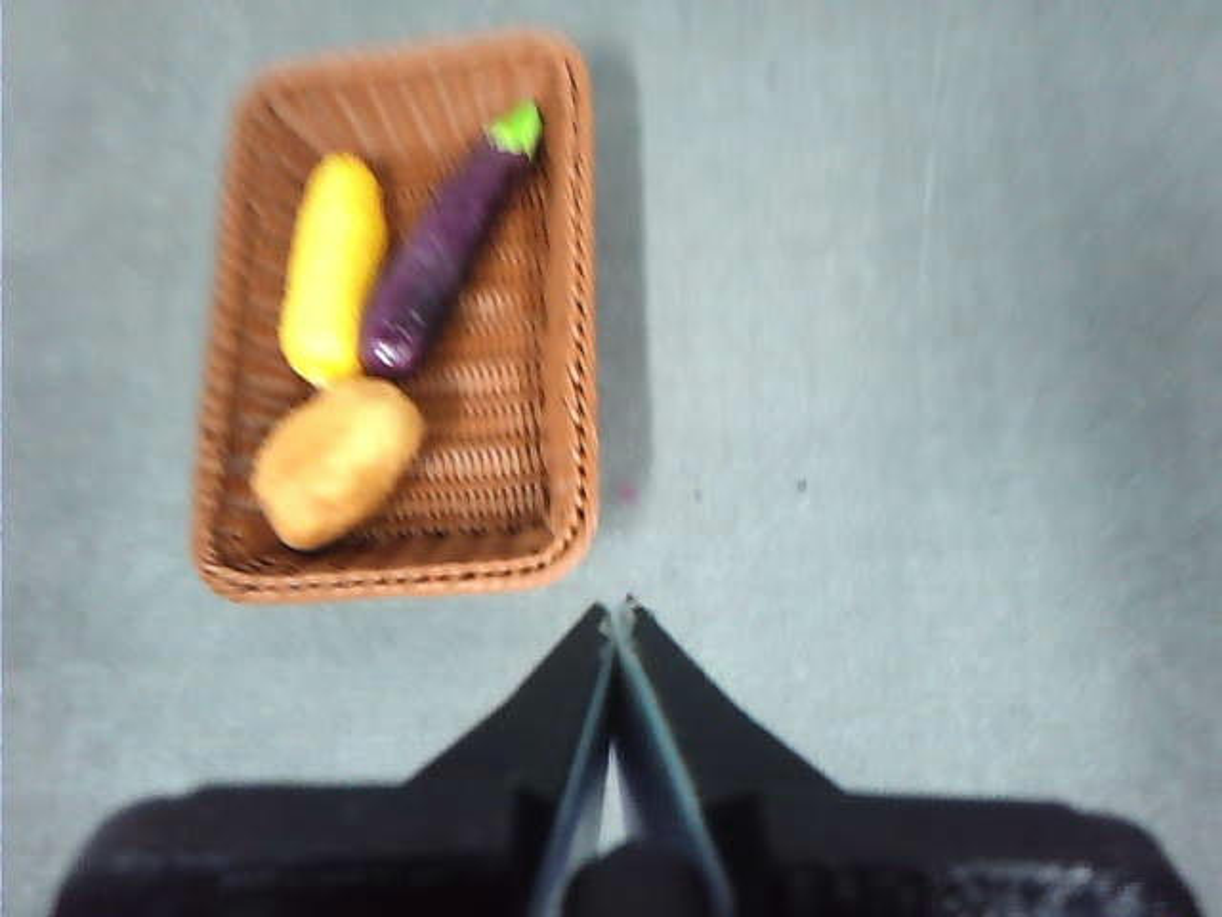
Give me the depth of the tan potato.
A) 27 centimeters
B) 18 centimeters
C) 58 centimeters
D) 40 centimeters
D

Does the purple eggplant measure wider than 6.1 centimeters across?
A) Yes
B) No
B

Find the depth of the purple eggplant.
A) 31 centimeters
B) 44 centimeters
C) 62 centimeters
B

how wide the basket is?
A) 111 centimeters
B) 19 centimeters
C) 62 centimeters
D) 34 centimeters
B

